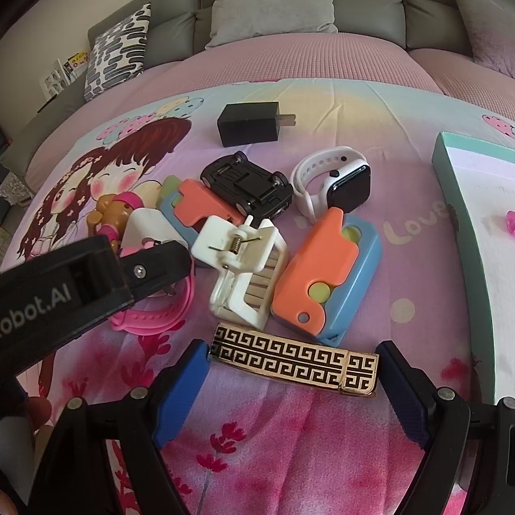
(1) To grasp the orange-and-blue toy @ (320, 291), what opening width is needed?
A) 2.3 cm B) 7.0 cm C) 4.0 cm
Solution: C
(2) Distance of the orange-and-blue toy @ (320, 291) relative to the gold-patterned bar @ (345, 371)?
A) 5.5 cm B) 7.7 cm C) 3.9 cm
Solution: C
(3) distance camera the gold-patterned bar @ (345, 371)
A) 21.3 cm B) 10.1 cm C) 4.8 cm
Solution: B
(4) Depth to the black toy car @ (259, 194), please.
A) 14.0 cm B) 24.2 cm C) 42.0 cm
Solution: A
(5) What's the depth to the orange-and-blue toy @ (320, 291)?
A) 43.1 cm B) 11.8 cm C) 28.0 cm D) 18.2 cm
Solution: B
